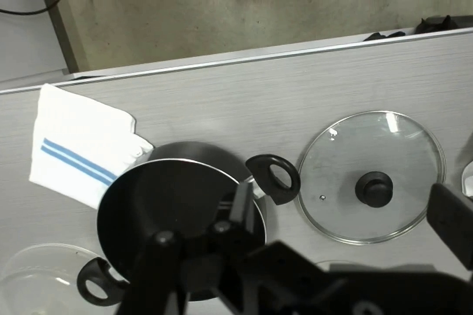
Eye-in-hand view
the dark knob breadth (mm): 59
